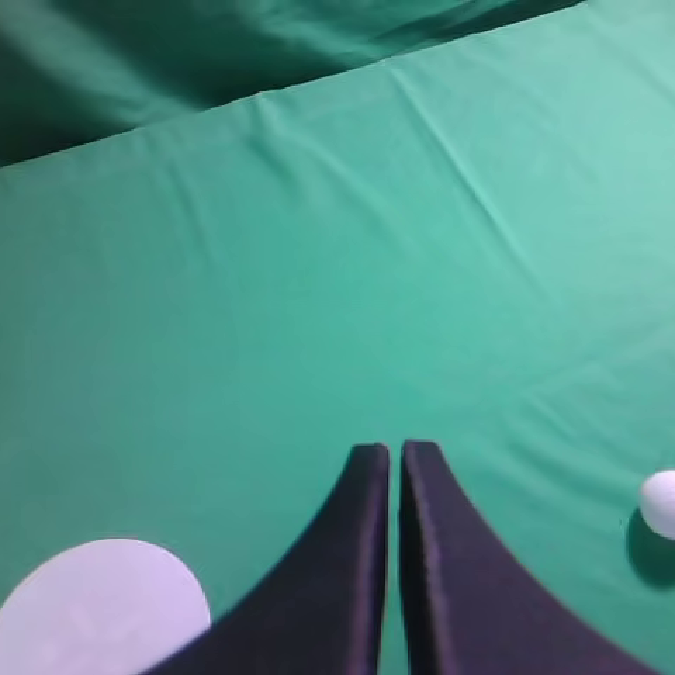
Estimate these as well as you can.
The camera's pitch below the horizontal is 58°.
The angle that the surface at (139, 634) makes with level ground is 6°.
